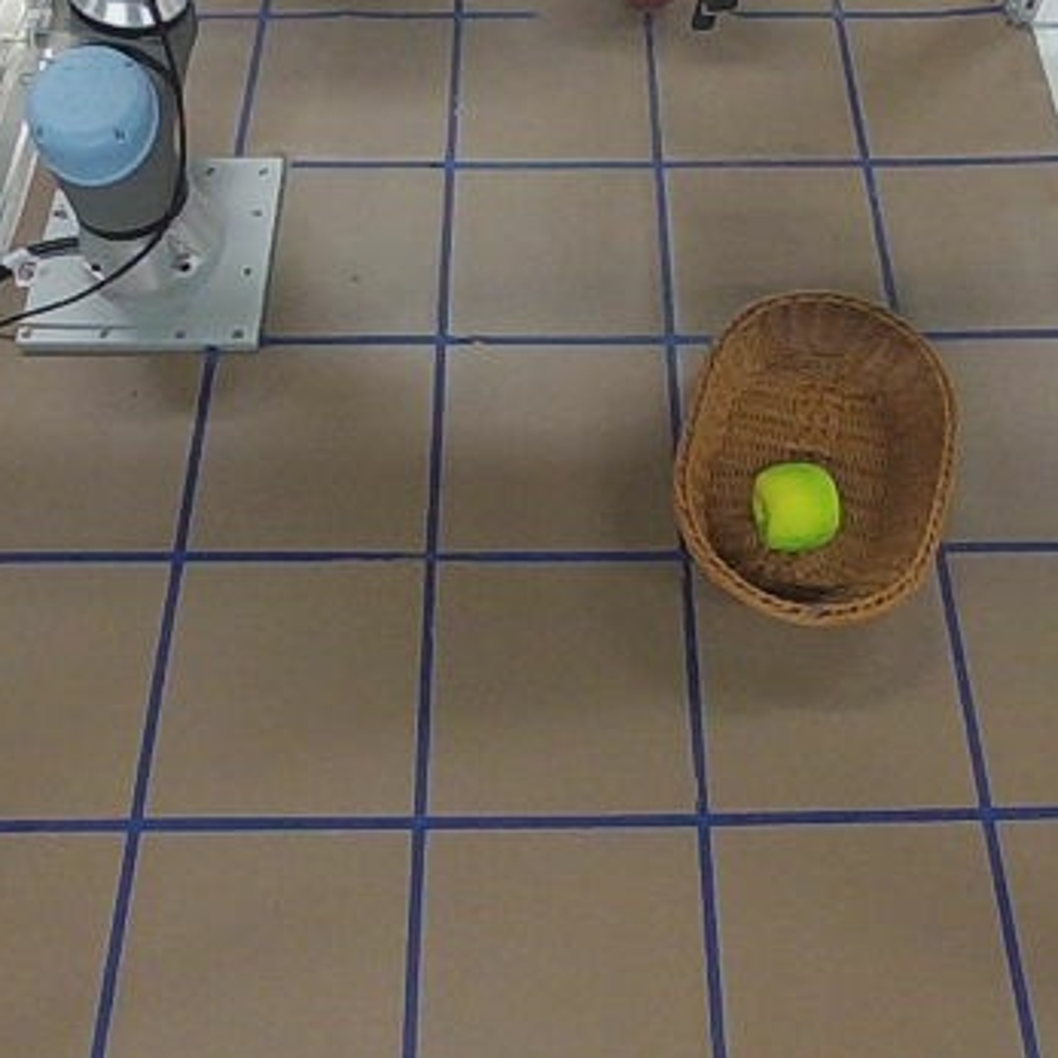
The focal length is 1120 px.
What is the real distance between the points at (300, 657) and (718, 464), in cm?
43.2
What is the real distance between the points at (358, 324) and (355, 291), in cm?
4.9
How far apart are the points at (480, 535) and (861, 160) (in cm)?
63.3
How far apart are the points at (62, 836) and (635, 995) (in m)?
0.493
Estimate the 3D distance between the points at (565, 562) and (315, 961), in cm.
39.4
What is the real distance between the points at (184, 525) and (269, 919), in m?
0.368
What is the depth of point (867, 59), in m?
1.386
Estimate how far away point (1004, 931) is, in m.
0.901
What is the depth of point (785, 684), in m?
1.002
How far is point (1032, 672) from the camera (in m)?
1.004
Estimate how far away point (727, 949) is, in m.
0.896
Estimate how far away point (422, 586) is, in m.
1.051
